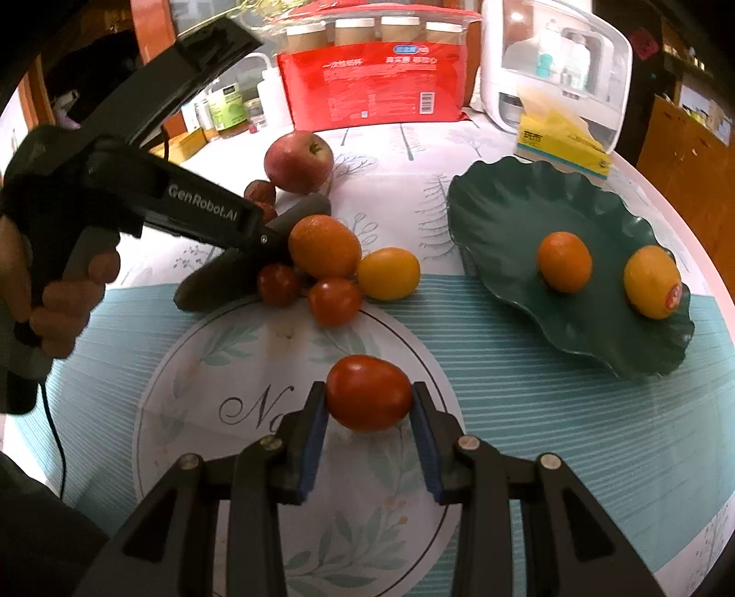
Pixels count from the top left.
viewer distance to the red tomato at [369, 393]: 10.5 cm
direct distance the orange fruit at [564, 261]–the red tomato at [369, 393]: 13.5 cm
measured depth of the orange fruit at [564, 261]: 13.5 cm
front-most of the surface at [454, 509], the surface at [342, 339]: the surface at [454, 509]
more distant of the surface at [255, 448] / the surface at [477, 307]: the surface at [477, 307]
